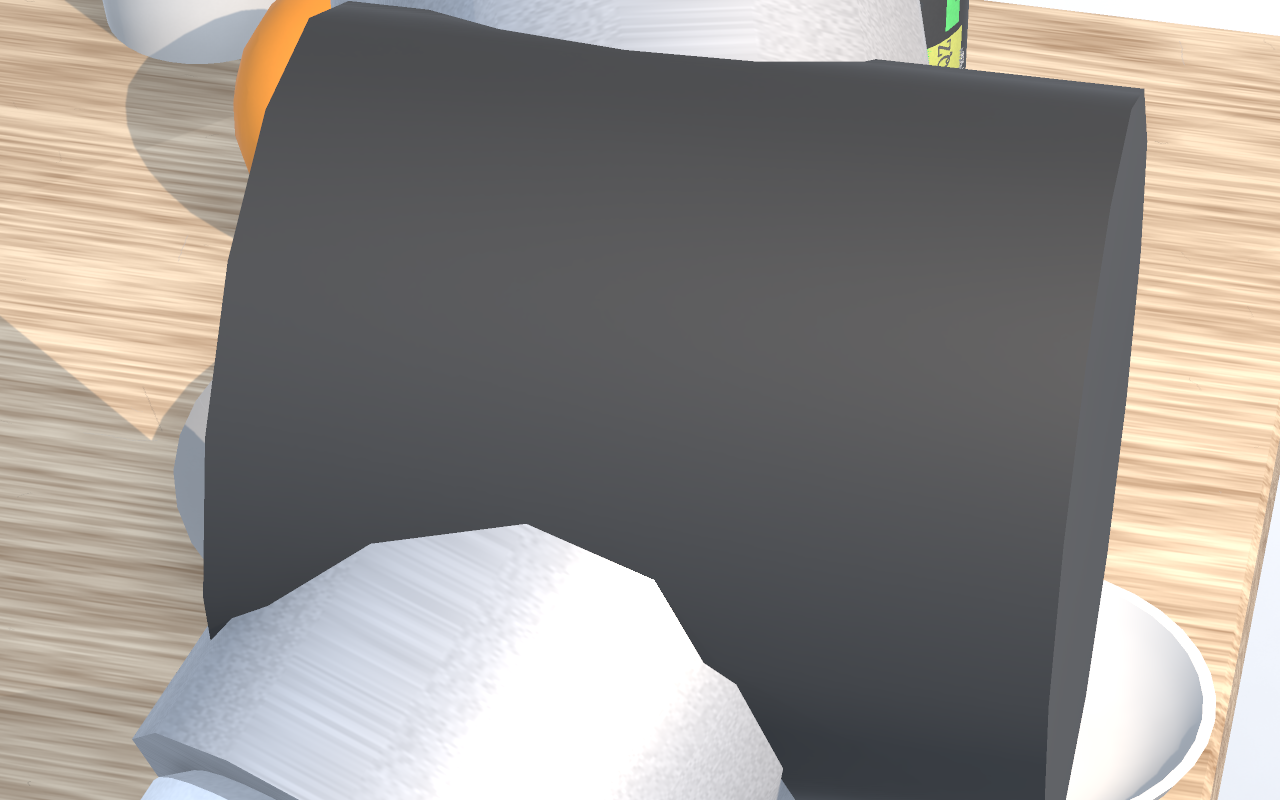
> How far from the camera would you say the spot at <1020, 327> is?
Approx. 0.540m
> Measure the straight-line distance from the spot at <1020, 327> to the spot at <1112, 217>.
Approx. 0.021m
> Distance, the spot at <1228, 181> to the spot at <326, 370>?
Approx. 0.791m
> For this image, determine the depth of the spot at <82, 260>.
Approx. 1.283m
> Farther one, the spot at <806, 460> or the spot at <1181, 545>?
The spot at <1181, 545>
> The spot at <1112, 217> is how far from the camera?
Approx. 0.552m
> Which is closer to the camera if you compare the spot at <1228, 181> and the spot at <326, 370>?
The spot at <326, 370>
